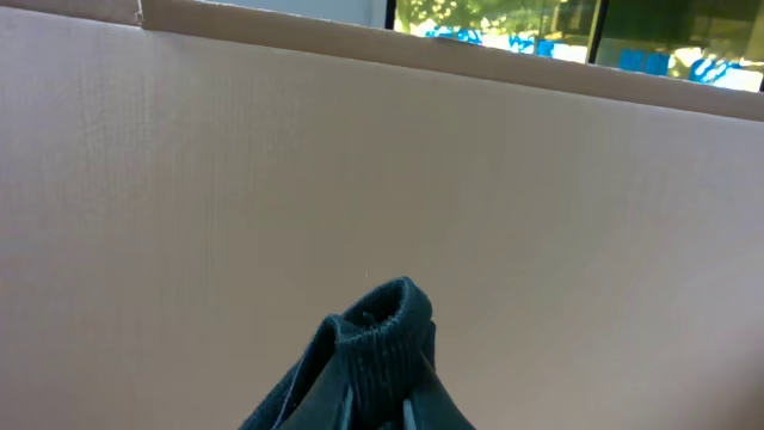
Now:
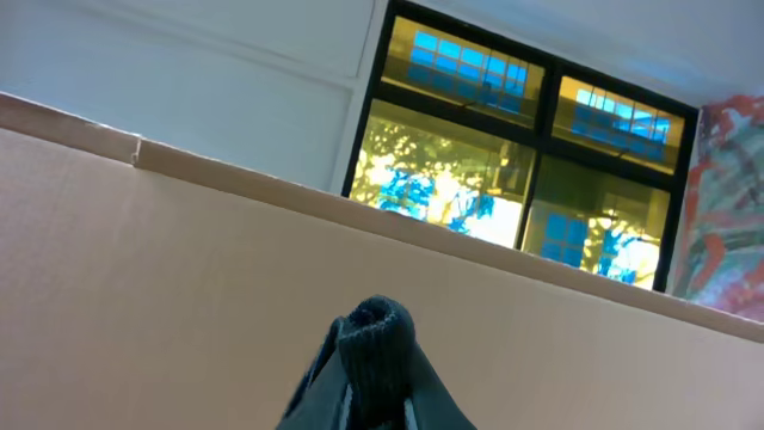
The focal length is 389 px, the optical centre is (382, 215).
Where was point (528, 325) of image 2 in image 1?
[612, 156]
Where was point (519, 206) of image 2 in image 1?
[585, 49]
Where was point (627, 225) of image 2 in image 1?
[722, 51]
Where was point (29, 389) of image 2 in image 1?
[121, 268]
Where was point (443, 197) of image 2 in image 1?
hidden
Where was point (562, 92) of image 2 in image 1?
out of view
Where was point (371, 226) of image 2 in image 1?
[418, 60]
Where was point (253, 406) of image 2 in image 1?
[325, 266]
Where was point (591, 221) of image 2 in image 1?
[672, 58]
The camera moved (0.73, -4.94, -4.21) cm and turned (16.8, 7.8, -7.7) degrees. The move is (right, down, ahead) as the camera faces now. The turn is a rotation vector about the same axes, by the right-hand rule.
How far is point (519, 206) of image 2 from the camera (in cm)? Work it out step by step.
Same point in image 1: (585, 49)
Lens distortion: small
Without the rotation = (585, 49) rotated by (-16.8, -7.8, 7.7) degrees = (522, 199)
Shift in y = 199 − 206 = -7 px, too small to triangulate
Depth ≈ 261.9 cm
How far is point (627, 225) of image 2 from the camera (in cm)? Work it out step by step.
Same point in image 1: (722, 51)
Lens distortion: small
Without the rotation = (722, 51) rotated by (-16.8, -7.8, 7.7) degrees = (632, 219)
Shift in y = 219 − 225 = -6 px, too small to triangulate
Depth ≈ 275.0 cm
